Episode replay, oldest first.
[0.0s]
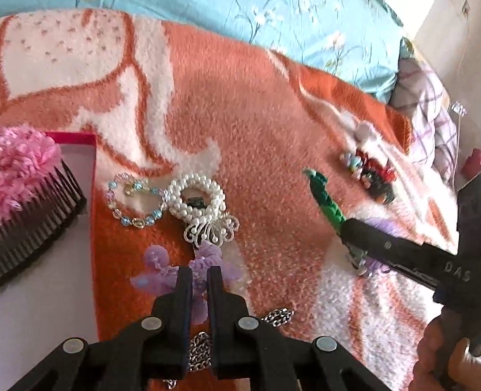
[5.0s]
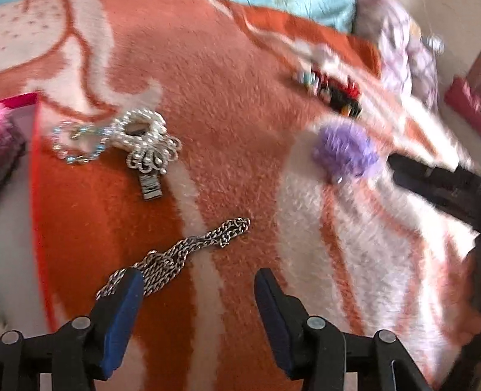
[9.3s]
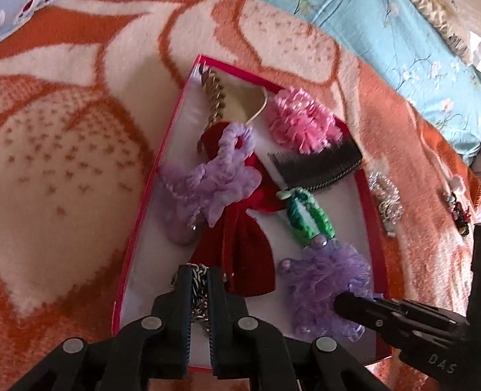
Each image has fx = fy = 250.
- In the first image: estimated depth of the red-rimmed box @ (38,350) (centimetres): 10.3
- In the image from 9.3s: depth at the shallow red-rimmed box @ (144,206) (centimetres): 14.4
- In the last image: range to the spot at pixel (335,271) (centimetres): 16.4
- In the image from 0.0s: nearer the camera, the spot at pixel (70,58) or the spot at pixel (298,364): spot at pixel (298,364)
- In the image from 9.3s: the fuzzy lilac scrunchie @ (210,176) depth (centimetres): 15.0
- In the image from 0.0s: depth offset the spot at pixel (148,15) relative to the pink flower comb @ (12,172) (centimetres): 18.7
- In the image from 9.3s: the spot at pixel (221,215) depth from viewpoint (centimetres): 15.1
